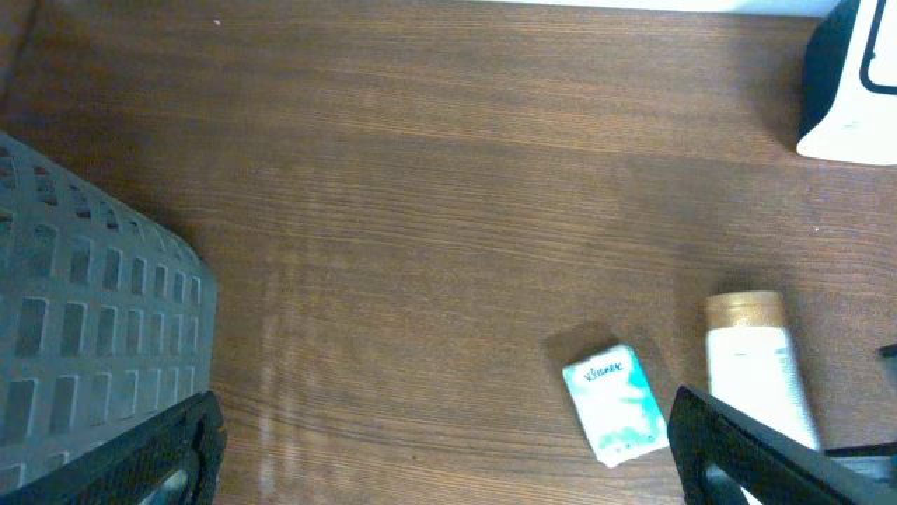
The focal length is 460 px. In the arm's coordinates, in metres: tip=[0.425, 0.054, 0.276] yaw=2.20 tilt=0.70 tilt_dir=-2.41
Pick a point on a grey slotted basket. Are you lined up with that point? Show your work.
Grey slotted basket: pixel (110, 289)
Where the gripper would land if lowered straight down: (477, 378)
Error right in the picture ~ -0.209 m
Error up in the picture ~ 0.051 m
Picture right, in the arm's axes = (cos(yaw), sin(yaw)) = (cos(2.20), sin(2.20)) = (-0.589, 0.808)
Picture up, in the arm's axes = (-sin(yaw), cos(yaw)) = (-0.808, -0.589)
Move = error right * picture right + error up * picture up = -0.209 * (-0.589, 0.808) + 0.051 * (-0.808, -0.589) = (0.082, -0.199) m
Goal = tip + move = (0.425, 0.054) + (0.082, -0.199) = (0.507, -0.145) m
Distance to move = sqrt(0.082**2 + (-0.199)**2) = 0.215 m
Lined up (within 0.02 m)? 0.215 >= 0.02, so no
